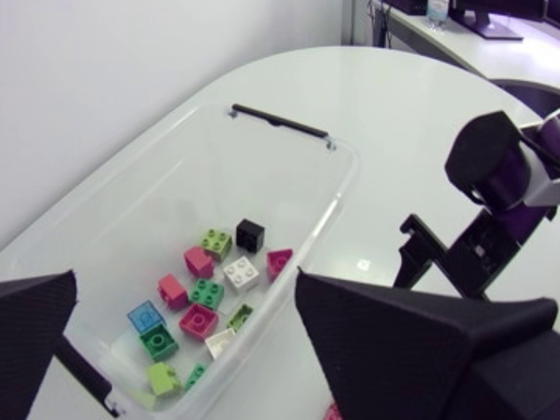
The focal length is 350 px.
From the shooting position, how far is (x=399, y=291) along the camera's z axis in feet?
0.244

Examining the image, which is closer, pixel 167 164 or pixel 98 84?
pixel 167 164

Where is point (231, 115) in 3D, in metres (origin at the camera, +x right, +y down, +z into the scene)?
(-0.049, -0.099, 0.360)

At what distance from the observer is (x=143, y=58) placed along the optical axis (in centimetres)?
57.2

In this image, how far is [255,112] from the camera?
13.74 inches

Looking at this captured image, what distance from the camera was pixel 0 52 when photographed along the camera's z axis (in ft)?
1.082

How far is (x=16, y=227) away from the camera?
0.457m

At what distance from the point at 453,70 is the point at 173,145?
33.78 inches

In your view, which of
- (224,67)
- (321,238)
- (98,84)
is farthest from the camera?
(224,67)

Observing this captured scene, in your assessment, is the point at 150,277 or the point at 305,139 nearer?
the point at 305,139

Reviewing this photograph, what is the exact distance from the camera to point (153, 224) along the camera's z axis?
0.352 metres

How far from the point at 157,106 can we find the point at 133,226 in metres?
0.408

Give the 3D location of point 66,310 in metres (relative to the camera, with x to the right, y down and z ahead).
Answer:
(-0.059, 0.030, 0.085)

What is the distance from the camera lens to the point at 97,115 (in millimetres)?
530

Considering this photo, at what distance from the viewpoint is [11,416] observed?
5.2 cm

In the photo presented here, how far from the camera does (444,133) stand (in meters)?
0.651

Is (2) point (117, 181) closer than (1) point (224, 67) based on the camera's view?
Yes

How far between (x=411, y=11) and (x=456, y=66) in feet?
1.130

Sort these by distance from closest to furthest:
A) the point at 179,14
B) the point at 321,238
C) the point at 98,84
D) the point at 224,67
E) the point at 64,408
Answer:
1. the point at 321,238
2. the point at 64,408
3. the point at 98,84
4. the point at 179,14
5. the point at 224,67

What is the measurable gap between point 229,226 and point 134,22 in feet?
1.306

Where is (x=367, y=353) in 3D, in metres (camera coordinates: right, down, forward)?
(0.021, 0.031, 0.071)

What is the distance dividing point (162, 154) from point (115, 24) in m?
0.335

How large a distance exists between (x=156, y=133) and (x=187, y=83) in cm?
15.5
